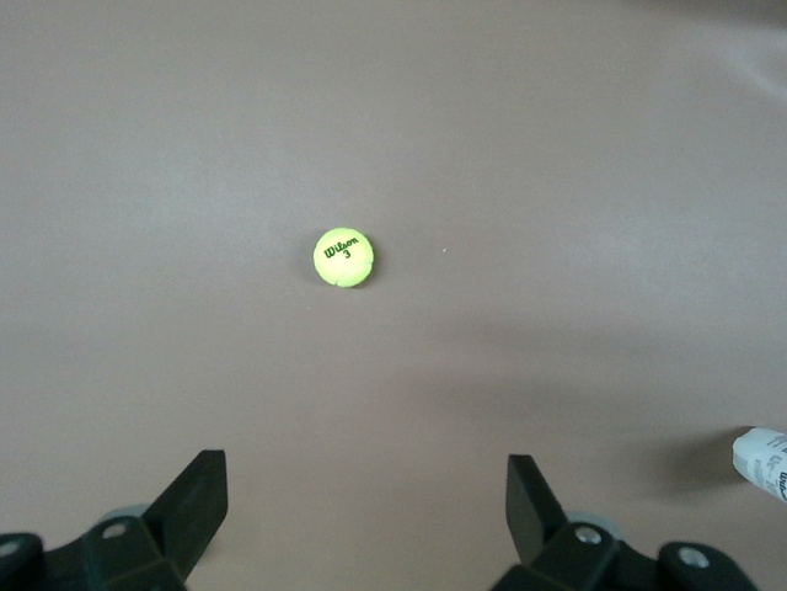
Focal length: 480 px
Straight-line range from the fingertips to the ball: 15 inches.
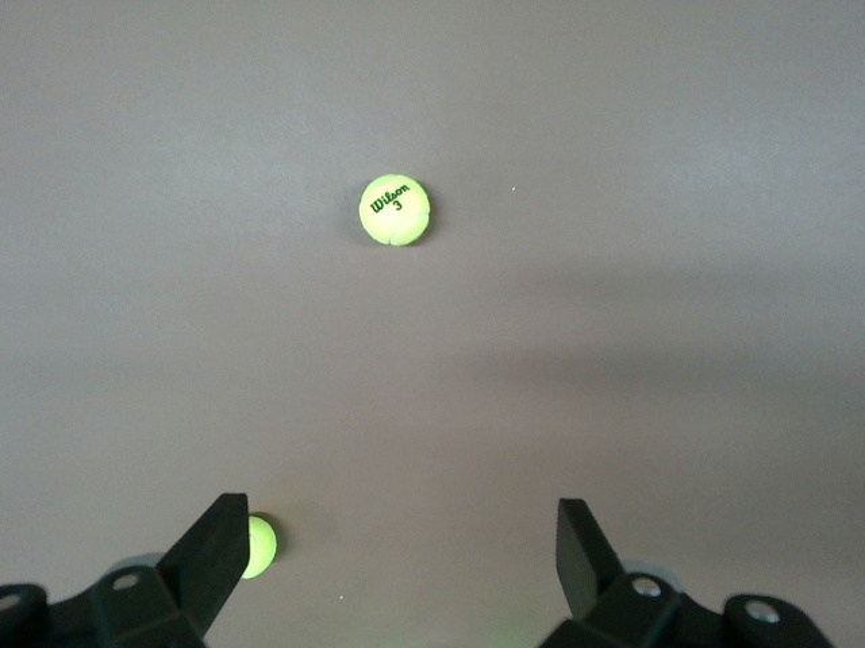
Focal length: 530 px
Straight-line range from the fingertips to the ball at x=395, y=203: 15 inches.
